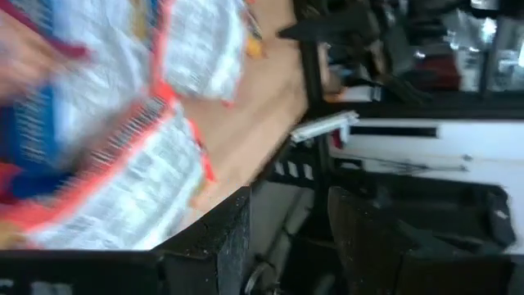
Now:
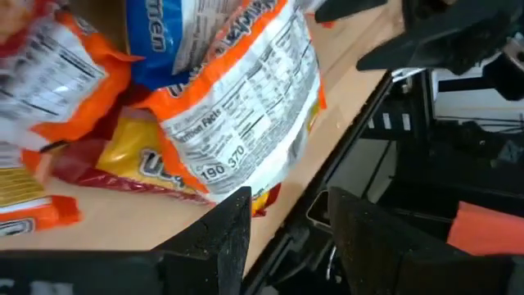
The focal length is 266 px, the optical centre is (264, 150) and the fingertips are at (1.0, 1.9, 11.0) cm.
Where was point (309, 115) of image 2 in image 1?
[192, 192]
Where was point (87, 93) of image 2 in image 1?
out of view
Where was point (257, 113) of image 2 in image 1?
[131, 211]
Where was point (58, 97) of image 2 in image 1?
out of view
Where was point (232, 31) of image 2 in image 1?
[109, 145]
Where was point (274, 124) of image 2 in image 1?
[148, 215]
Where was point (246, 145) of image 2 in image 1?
[118, 237]
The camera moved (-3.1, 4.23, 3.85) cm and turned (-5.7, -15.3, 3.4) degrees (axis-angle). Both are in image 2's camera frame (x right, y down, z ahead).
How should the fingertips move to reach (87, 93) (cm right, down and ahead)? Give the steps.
In image 1: out of view, so can't triangulate
Depth ~ 10.5 cm
Right of the camera = (x - centre x) * depth / focal length = (87 - 264) * 10.5 / 266 = -7.0 cm
Down from the camera = (y - centre y) * depth / focal length = (93 - 150) * 10.5 / 266 = -2.2 cm
Offset = (right, down, depth) - fingertips = (-7.0, -2.2, 10.5) - (1.0, 1.9, 11.0) = (-8.0, -4.1, -0.5) cm
Between the fingers? no
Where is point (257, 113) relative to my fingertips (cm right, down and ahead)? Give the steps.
In image 1: (131, 211)
Lens distortion: small
Corrected for the turn = (131, 211) rotated by (5.7, 15.3, -3.4) degrees = (215, 185)
Disparity in y = 185 - 113 = 72 px
Pixels from centre = 185 - 150 = 35 px
Depth = (focal length * move down - pixels from centre * move ahead) / disparity = (266 * 4.23 - 35 * 3.85) / 72 = (1125.18 - 134.75) / 72 = 990.43 / 72 = 13.8 cm
Right of the camera = (x - centre x) * depth / focal length = (257 - 264) * 13.8 / 266 = -0.4 cm
Down from the camera = (y - centre y) * depth / focal length = (113 - 150) * 13.8 / 266 = -1.9 cm
Offset = (right, down, depth) - fingertips = (-0.4, -1.9, 13.8) - (1.0, 1.9, 11.0) = (-1.4, -3.8, 2.8) cm
Between the fingers? no
